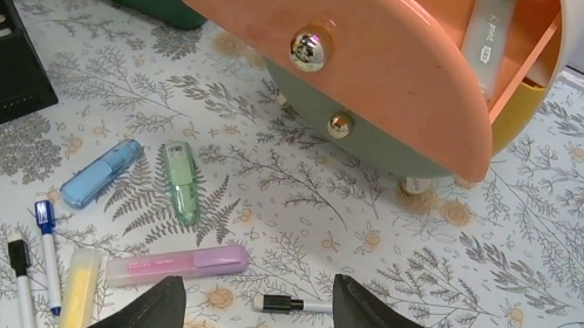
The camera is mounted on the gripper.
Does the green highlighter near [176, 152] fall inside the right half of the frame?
no
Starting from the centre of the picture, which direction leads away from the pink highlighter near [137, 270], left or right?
right
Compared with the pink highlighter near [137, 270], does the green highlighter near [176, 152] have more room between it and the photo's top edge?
no
